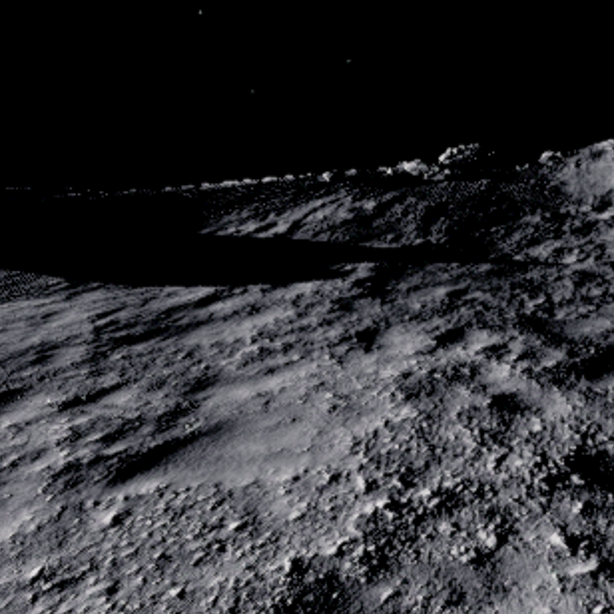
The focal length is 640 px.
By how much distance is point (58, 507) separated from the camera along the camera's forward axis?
15.1 ft

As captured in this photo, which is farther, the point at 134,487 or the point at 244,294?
the point at 244,294

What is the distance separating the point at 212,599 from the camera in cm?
342

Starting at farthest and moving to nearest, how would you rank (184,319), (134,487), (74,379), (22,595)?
(184,319) > (74,379) > (134,487) > (22,595)

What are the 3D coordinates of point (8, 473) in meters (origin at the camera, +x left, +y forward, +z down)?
(2.25, 5.23, 1.21)

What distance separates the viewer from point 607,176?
1713 centimetres

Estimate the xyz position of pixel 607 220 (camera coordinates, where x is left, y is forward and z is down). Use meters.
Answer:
(-6.59, 13.59, -1.95)

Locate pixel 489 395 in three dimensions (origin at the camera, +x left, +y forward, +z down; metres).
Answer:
(-1.61, 5.75, 0.74)

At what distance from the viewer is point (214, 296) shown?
11395 mm

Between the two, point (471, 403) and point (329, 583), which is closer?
point (329, 583)

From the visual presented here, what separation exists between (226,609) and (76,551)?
1172mm

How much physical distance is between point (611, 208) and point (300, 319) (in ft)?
31.2

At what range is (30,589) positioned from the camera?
3.71 meters

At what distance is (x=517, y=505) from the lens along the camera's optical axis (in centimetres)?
393

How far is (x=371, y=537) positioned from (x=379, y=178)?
19049 mm

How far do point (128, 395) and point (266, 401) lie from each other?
1.56 metres

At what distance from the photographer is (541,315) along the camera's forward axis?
839 cm

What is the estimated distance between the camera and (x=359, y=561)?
3.58m

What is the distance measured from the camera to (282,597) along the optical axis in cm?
336

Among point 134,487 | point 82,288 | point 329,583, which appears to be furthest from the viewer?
point 82,288

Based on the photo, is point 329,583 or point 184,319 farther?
point 184,319

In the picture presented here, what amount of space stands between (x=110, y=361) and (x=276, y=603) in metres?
5.33

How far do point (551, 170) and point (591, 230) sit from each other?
20.5 ft
